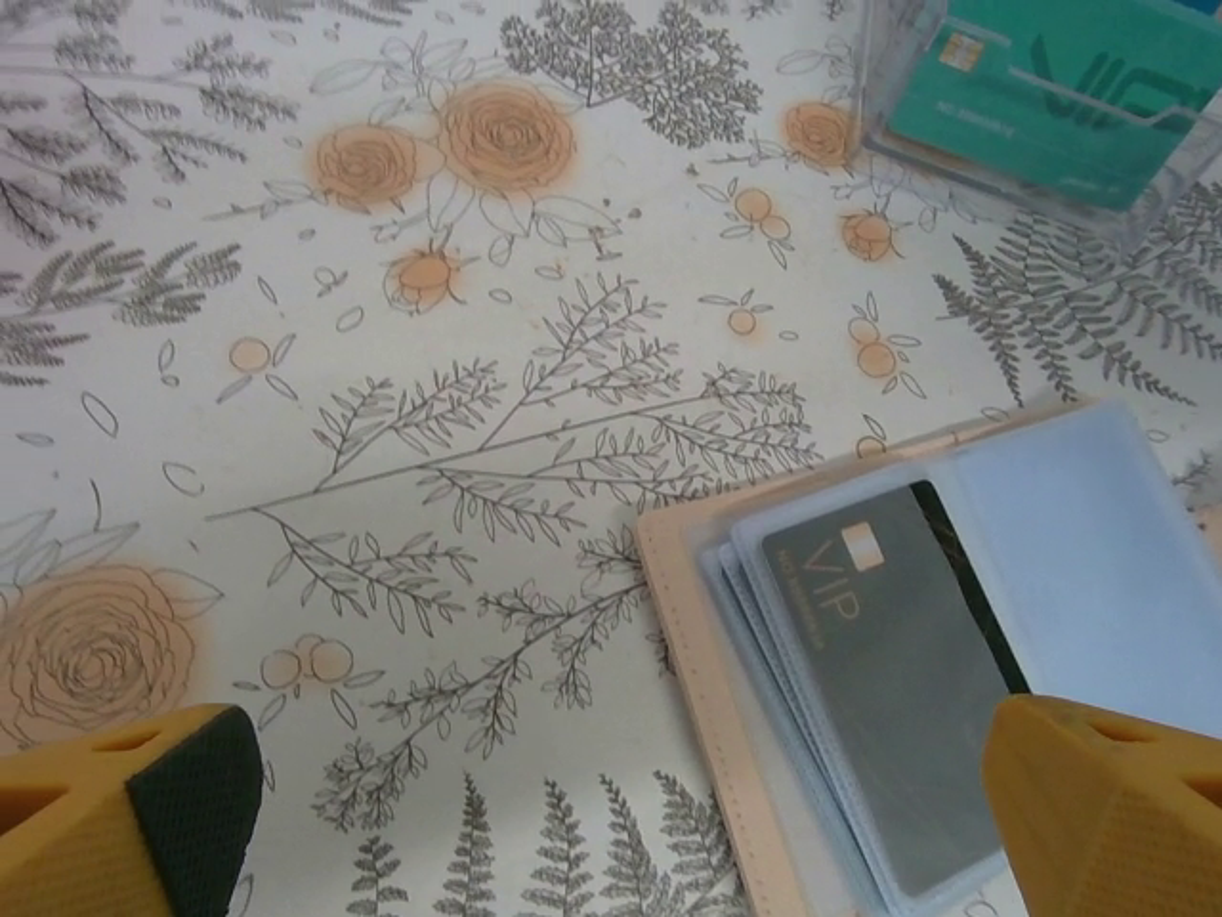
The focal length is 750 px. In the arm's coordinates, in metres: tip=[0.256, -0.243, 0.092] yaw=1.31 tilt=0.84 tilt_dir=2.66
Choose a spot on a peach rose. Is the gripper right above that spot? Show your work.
Peach rose: at (506, 142)
Spot straight below the gripper: (535, 743)
Offset right in the picture ≈ -0.012 m
Offset up in the picture ≈ 0.166 m
Picture right, in the arm's axes = (cos(yaw), sin(yaw)) = (cos(1.31), sin(1.31)) = (0.258, 0.966)
Picture up, in the arm's axes = (-sin(yaw), cos(yaw)) = (-0.966, 0.258)
Move = offset right × picture right + offset up × picture up = -0.012 × (0.258, 0.966) + 0.166 × (-0.966, 0.258) = (-0.163, 0.031) m
Goal = tip + move = (0.256, -0.243) + (-0.163, 0.031) = (0.093, -0.212) m
Length of the move = √((-0.163)² + 0.031²) = 0.166 m
Lined up (within 0.02 m)? 0.166 ≥ 0.02, so no
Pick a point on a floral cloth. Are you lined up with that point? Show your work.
Floral cloth: at (396, 295)
Spot straight below the gripper: (535, 743)
Offset right in the picture ≈ -0.039 m
Offset up in the picture ≈ 0.112 m
Picture right, in the arm's axes = (cos(yaw), sin(yaw)) = (cos(1.31), sin(1.31)) = (0.258, 0.966)
Picture up, in the arm's axes = (-sin(yaw), cos(yaw)) = (-0.966, 0.258)
Move = offset right × picture right + offset up × picture up = -0.039 × (0.258, 0.966) + 0.112 × (-0.966, 0.258) = (-0.118, -0.009) m
Goal = tip + move = (0.256, -0.243) + (-0.118, -0.009) = (0.138, -0.252) m
Length of the move = √((-0.118)² + (-0.009)²) = 0.118 m
Lined up (within 0.02 m)? 0.118 ≥ 0.02, so no
